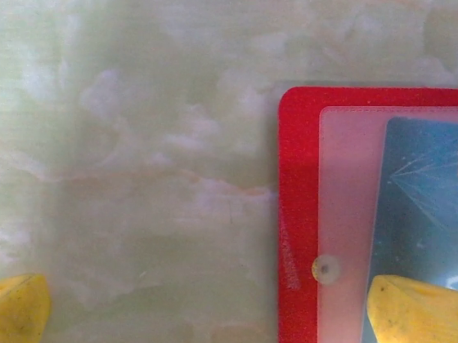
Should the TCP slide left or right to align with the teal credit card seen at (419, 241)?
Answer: right
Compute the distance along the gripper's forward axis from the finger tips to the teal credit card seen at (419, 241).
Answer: 0.007 m
